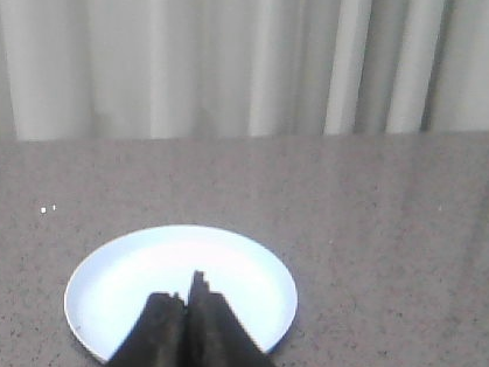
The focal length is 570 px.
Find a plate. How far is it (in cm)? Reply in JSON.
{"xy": [135, 270], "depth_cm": 50.8}
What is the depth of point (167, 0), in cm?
67.9
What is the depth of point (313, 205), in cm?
60.7
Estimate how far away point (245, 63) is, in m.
0.734
